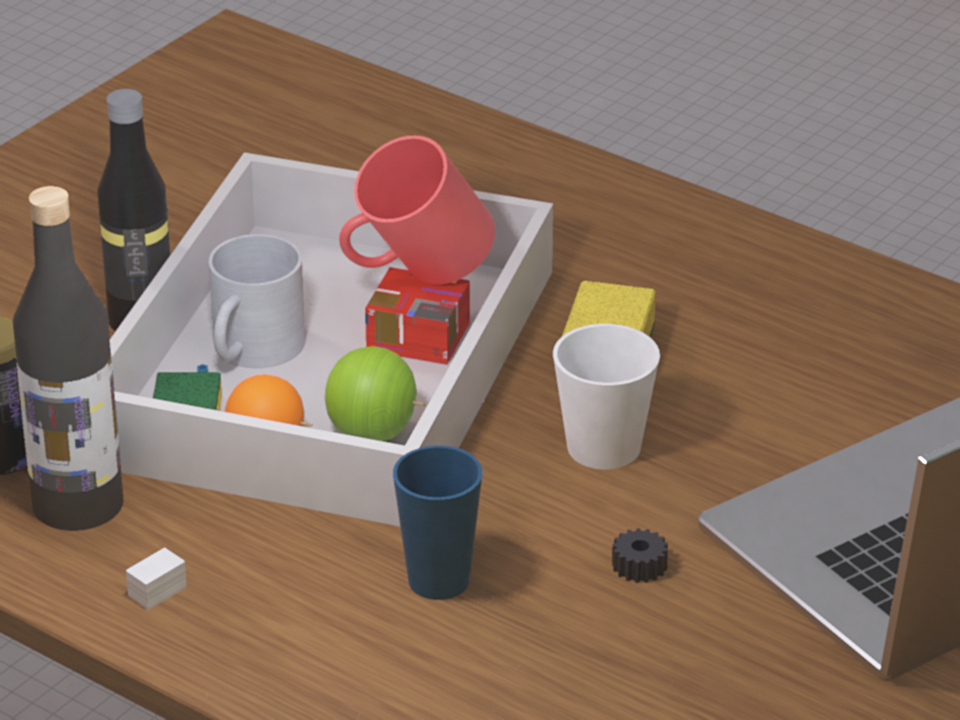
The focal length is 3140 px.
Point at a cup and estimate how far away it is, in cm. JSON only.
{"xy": [438, 517], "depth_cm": 245.3}
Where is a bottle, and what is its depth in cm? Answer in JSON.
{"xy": [66, 380], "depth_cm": 249.9}
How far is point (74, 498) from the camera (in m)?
2.567
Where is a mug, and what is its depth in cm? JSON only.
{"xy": [257, 301], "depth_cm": 272.8}
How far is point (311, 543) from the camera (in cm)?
257.2
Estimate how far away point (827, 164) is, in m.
4.455
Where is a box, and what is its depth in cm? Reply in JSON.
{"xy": [417, 316], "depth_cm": 275.2}
